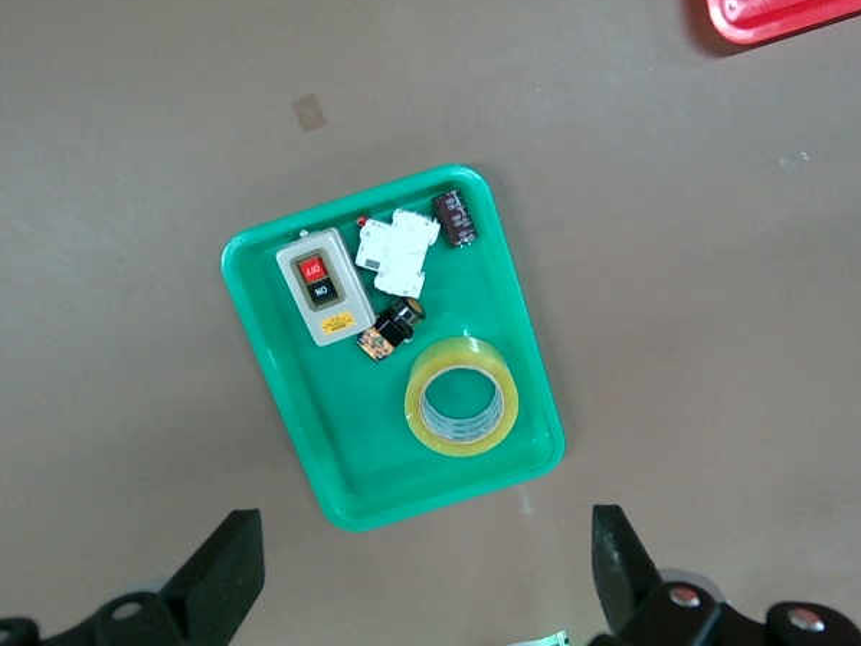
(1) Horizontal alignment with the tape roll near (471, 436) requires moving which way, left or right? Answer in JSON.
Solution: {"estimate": "right"}
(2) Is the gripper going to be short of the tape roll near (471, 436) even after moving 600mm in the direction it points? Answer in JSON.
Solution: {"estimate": false}
